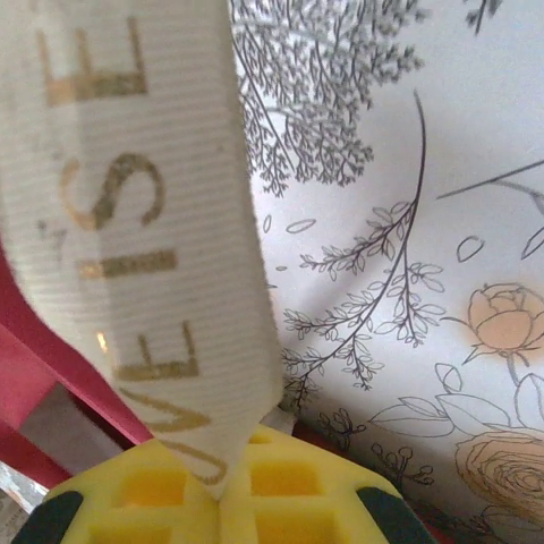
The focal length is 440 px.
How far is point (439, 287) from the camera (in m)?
0.104
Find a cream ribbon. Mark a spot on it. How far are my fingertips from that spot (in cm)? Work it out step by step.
Where the fingertips would meet: at (218, 440), depth ≈ 9.3 cm
Cream ribbon: at (115, 141), depth ≈ 4.0 cm
Ahead = object depth - fingertip depth = 4.0 - 9.3 = -5.3 cm
Right of the fingertips ≈ -1.0 cm
Down from the fingertips ≈ -4.8 cm
Distance = √(ahead² + right² + down²) = √((-5.3)² + (-1.0)² + (-4.8)²) = 7.2 cm
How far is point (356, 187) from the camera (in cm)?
10.1
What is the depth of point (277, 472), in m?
0.071
